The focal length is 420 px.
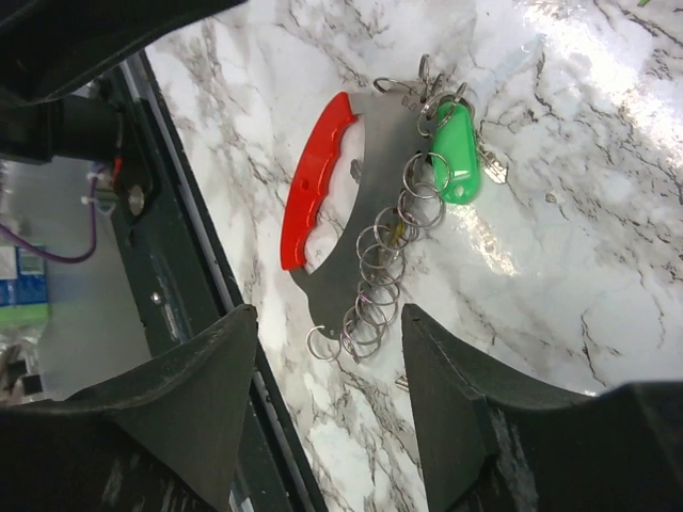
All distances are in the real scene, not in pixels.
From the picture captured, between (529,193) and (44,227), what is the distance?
2.354ft

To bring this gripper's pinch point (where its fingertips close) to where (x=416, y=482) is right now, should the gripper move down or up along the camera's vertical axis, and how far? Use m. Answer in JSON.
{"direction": "down", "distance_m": 0.101}

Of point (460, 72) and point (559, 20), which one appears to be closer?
point (559, 20)

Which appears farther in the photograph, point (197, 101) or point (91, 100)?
point (91, 100)

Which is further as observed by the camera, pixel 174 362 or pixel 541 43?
pixel 541 43

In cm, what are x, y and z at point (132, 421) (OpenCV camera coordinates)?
(-3.1, 2.4, 6.2)

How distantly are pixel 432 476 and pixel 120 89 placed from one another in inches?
19.21

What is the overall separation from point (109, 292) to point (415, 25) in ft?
1.443

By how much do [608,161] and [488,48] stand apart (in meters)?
0.076

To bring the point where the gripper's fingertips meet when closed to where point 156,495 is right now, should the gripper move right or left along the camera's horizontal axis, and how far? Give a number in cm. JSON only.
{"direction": "left", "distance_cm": 2.6}

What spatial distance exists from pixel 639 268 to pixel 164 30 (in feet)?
0.600

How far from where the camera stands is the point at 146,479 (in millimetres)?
66

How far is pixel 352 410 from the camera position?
25.2 cm

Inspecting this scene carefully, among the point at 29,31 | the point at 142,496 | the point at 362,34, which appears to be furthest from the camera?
the point at 362,34

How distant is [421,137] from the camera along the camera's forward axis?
206mm

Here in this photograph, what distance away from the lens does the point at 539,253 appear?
0.181 m

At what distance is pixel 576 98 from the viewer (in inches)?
6.69

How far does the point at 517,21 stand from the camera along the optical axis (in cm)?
18.4

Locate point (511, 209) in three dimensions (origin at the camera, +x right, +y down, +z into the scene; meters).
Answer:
(0.075, -0.022, 0.188)

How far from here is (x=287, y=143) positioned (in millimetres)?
283

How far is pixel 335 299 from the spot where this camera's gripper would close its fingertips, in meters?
0.102

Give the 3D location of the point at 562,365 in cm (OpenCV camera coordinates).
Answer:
(9.2, 4.5, 17.6)

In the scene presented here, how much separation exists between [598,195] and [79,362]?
62.3 cm

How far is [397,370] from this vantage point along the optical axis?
9.07 inches

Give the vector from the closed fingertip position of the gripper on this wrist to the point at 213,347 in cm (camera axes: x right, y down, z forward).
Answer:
(-2.5, 0.2, -4.8)

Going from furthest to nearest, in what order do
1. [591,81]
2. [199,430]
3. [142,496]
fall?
[591,81] > [199,430] > [142,496]

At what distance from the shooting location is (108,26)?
0.390 feet
